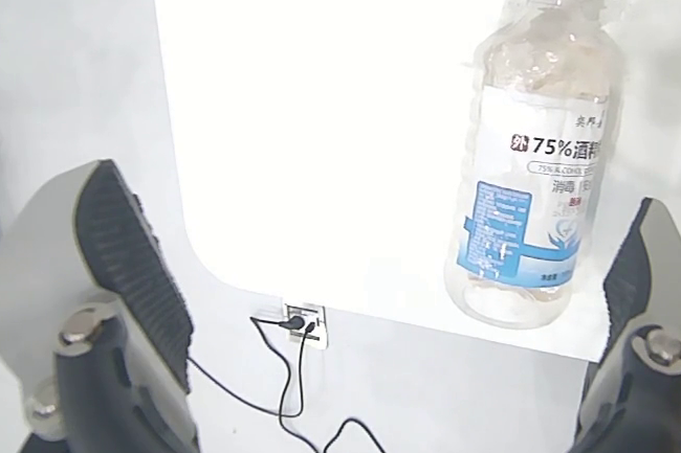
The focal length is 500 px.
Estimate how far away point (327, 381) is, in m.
1.165
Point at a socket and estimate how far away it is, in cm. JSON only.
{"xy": [320, 336], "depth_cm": 114.1}
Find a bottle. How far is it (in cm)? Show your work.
Pixel: (548, 71)
Edge pixels: (471, 122), (601, 148)
Apparent size = √((601 − 471)² + (148 − 122)²) = 133 px
True size ≈ 5.9 cm
Depth = focal length × true size ÷ apparent size = 500 × 5.9 ÷ 133 = 22.2 cm
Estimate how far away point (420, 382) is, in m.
1.066
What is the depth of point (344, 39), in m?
0.307
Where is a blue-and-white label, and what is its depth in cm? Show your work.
Pixel: (539, 149)
Edge pixels: (516, 286), (545, 99)
Apparent size = √((545 − 516)² + (286 − 99)²) = 189 px
True size ≈ 8.7 cm
Depth = focal length × true size ÷ apparent size = 500 × 8.7 ÷ 189 = 23.0 cm
